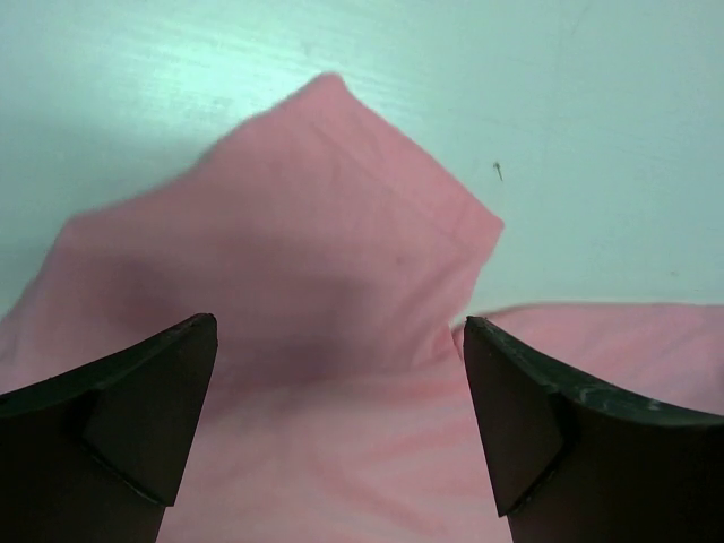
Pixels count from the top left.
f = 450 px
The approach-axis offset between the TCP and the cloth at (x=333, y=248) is 0.062 meters.
